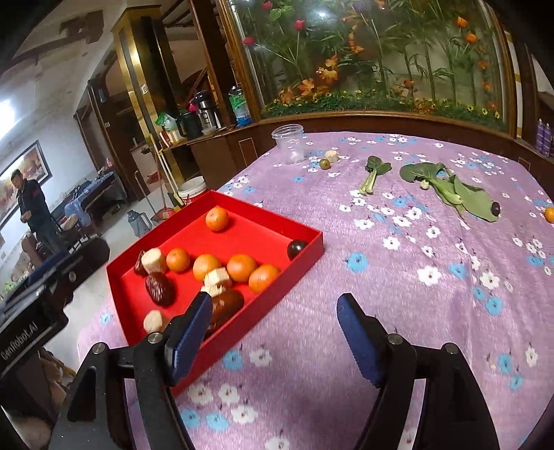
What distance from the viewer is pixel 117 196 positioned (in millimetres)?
3096

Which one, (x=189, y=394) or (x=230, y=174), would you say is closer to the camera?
(x=189, y=394)

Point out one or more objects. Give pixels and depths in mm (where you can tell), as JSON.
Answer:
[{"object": "dark plum", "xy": [496, 208]}, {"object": "clear plastic jar", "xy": [288, 143]}, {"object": "small green fruit", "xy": [324, 163], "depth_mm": 413}, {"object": "person", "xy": [35, 211]}, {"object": "red tray", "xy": [308, 249], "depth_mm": 216}]

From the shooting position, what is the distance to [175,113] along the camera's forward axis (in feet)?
5.57

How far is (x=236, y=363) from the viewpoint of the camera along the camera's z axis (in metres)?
0.17

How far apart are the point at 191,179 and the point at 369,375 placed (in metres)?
2.25

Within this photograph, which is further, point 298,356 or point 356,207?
point 356,207

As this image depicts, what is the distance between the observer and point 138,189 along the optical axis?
3061 millimetres

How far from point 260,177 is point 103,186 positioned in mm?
3598

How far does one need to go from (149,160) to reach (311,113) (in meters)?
3.73

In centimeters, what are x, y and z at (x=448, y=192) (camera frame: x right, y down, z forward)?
(28.1, -7.5, 25.0)

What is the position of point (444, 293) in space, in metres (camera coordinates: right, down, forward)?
(0.171, 0.055, 0.157)

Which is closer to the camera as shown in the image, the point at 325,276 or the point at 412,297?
the point at 412,297

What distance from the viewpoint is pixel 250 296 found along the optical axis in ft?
0.71

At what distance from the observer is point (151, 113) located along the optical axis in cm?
154.0

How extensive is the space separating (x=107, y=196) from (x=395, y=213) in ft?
14.06

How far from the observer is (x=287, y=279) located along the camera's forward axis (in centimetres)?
20.6

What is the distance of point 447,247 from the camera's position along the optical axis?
194mm
